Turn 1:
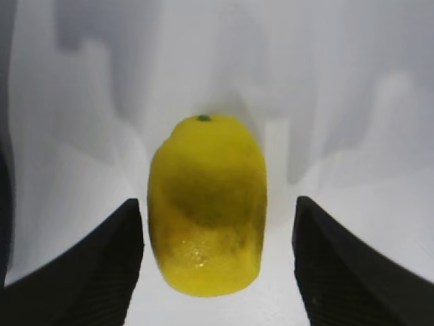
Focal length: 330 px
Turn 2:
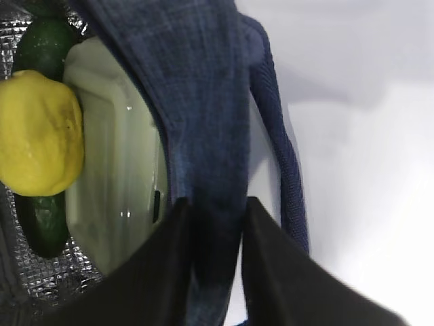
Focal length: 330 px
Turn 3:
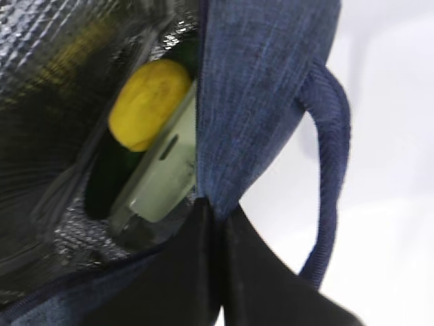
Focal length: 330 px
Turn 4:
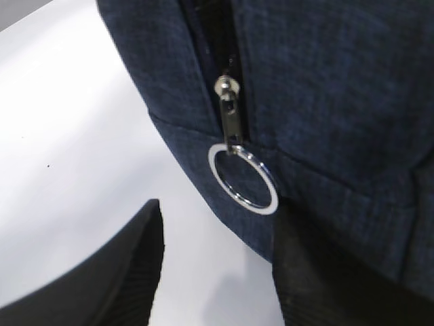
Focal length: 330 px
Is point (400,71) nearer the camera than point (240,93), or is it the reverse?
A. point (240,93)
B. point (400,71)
B. point (400,71)
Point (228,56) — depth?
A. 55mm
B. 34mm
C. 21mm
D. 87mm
D. 87mm
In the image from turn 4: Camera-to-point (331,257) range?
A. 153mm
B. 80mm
B. 80mm
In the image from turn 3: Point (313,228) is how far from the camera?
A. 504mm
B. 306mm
B. 306mm
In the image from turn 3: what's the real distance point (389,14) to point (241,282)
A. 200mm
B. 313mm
B. 313mm
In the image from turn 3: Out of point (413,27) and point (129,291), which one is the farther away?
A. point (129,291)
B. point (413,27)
B. point (413,27)
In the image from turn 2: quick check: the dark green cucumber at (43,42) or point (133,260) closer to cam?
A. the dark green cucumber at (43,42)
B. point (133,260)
B. point (133,260)
